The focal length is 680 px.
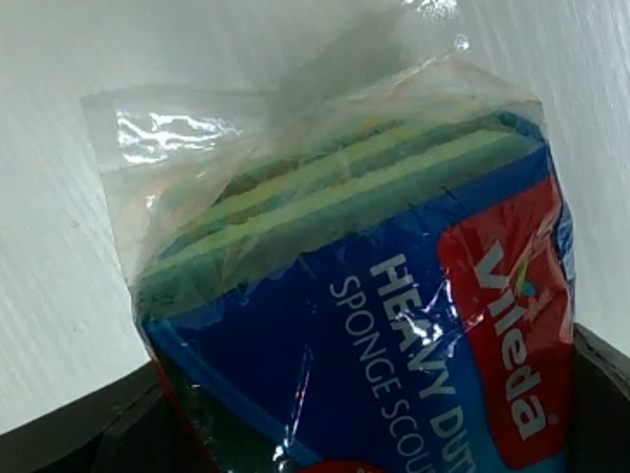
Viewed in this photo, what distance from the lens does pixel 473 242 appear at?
0.344 ft

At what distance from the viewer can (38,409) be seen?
23.4 cm

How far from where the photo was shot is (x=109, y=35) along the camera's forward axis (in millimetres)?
187

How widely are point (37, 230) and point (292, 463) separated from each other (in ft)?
0.438

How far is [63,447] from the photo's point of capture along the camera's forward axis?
8.4 cm

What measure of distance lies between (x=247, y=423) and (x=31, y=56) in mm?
133

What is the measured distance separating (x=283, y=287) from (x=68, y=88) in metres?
0.121

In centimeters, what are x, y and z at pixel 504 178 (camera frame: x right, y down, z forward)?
(3.0, -0.9, 10.5)

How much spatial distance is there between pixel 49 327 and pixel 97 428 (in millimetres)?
141

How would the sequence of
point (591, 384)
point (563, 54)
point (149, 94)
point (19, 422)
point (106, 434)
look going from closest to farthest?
point (106, 434) < point (591, 384) < point (563, 54) < point (149, 94) < point (19, 422)

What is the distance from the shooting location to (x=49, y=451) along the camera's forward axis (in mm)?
84

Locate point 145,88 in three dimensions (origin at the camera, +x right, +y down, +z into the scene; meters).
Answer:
(-0.045, -0.040, 0.190)

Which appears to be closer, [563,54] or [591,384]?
[591,384]

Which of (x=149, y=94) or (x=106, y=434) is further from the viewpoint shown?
(x=149, y=94)

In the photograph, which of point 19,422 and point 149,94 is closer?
point 149,94

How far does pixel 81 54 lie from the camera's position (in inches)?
7.46

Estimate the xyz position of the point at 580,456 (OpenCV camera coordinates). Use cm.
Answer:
(4.9, 4.1, 11.9)

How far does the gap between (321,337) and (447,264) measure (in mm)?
23

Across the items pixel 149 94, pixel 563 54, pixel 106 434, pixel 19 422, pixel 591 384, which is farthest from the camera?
pixel 19 422

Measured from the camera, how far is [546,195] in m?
0.108

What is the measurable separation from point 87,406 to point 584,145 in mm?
140

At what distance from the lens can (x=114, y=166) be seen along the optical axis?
199 millimetres

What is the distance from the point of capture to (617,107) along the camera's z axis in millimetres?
173
